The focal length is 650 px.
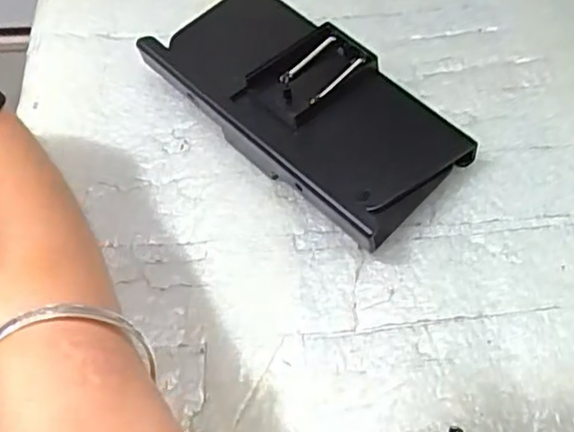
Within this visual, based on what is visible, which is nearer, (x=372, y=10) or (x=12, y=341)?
(x=12, y=341)

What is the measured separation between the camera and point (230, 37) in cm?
35.8

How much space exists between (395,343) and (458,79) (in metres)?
0.166

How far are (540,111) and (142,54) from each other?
217 mm

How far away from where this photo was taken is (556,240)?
0.302 metres

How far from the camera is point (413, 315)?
0.915 ft

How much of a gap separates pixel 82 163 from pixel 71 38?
0.333 feet

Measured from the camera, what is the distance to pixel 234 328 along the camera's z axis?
0.278 metres

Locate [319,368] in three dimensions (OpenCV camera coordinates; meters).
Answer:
(0.014, 0.063, 0.267)

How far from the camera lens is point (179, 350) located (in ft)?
0.899

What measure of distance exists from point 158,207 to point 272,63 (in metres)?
0.094

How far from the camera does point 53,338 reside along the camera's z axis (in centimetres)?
18.2

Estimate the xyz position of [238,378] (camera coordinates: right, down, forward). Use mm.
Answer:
(-20, 67, 267)

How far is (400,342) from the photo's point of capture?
27.3cm

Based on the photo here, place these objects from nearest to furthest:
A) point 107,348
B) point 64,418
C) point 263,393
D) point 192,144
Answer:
point 64,418 < point 107,348 < point 263,393 < point 192,144

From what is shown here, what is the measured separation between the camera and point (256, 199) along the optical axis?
31.7 centimetres

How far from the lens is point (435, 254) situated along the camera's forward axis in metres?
0.297

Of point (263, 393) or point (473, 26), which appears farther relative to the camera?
point (473, 26)

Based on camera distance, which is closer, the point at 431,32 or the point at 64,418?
the point at 64,418

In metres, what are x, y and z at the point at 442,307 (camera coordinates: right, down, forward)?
(0.067, 0.040, 0.281)

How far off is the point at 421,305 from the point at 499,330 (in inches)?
1.33

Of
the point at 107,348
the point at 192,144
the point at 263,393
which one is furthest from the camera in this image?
the point at 192,144

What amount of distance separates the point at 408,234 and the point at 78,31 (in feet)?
0.767
